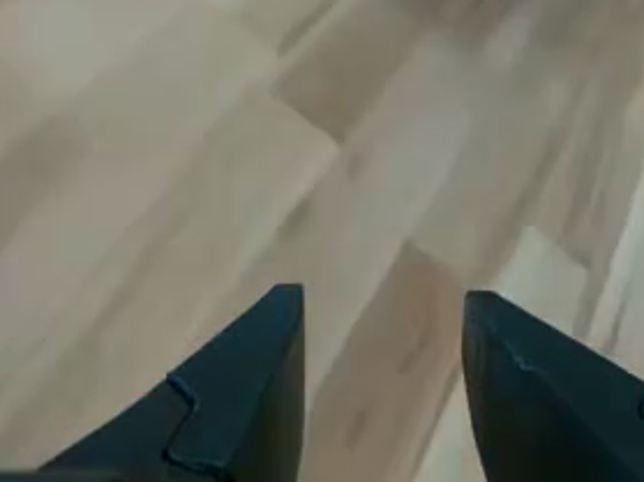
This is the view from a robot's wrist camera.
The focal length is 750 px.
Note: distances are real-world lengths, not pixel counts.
| spatial distance pixel x=58, y=296 to pixel x=5, y=171 | 49 mm |
| farther from viewpoint pixel x=33, y=164 vs pixel x=388, y=190 | pixel x=388, y=190 |
| pixel x=536, y=257 vs pixel x=5, y=171 nearer | pixel x=5, y=171 |
| pixel x=58, y=296 distance to camera | 240 mm |
| depth of pixel x=529, y=411 | 81 mm |
| lens-to-pixel x=195, y=132 distance | 293 mm |
